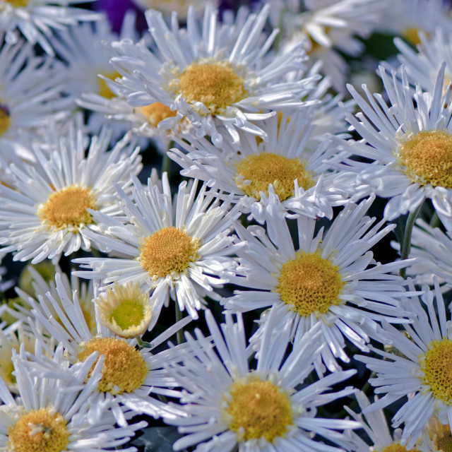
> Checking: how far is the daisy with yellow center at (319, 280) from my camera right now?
19 centimetres
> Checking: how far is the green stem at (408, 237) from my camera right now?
19 centimetres
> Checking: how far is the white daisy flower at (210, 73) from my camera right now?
21 centimetres
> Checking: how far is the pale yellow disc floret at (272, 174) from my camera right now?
20 centimetres
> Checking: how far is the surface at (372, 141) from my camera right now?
19 centimetres
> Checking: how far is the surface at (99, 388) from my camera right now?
18 centimetres
